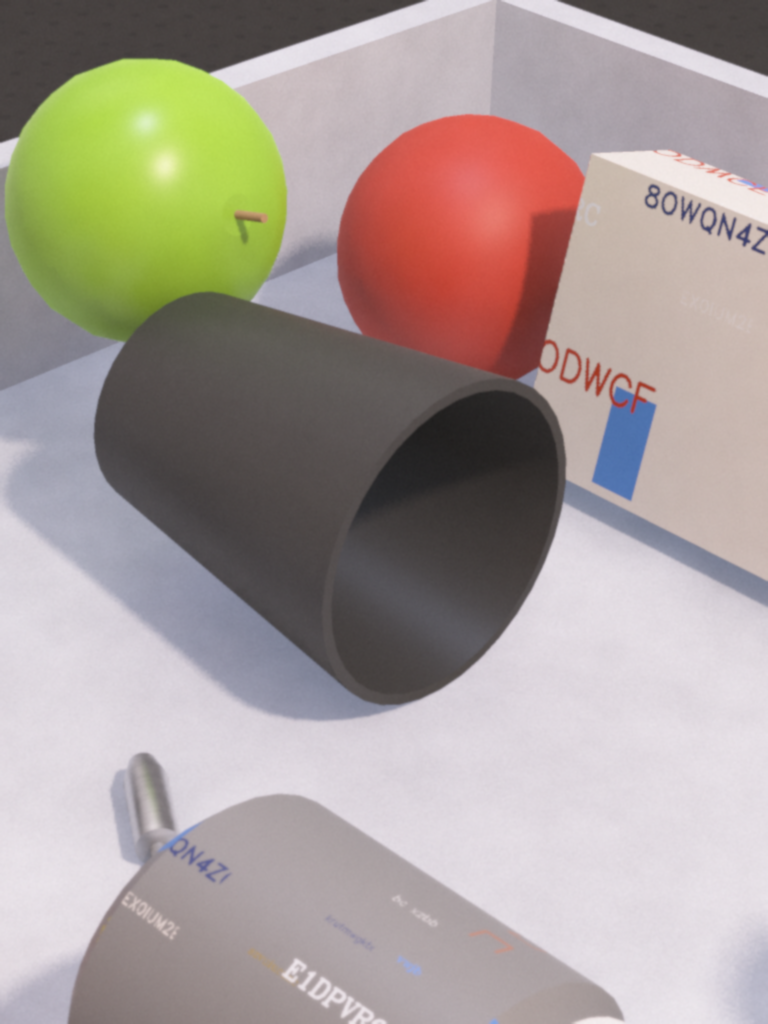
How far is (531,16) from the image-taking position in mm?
856

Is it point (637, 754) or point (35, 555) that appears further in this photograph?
point (35, 555)

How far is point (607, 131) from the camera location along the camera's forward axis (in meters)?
0.85

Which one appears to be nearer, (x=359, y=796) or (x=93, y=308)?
(x=359, y=796)

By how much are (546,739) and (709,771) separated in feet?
0.13

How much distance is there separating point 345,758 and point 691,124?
0.978 feet

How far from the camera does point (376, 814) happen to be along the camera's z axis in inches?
23.61

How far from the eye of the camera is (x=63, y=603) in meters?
0.67

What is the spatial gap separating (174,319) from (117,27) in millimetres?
2124

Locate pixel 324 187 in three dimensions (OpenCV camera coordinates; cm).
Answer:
(-2.0, -10.7, 83.9)

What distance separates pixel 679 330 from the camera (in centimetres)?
68.3

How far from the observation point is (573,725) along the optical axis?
0.63 metres

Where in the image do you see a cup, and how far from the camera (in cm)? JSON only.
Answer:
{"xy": [296, 462], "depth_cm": 60.1}

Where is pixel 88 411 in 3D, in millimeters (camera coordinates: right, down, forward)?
(-89, -30, 759)

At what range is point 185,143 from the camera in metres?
0.66

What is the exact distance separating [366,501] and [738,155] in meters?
0.21

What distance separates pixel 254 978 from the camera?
0.45m

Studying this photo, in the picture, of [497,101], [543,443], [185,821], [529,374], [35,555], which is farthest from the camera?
[497,101]
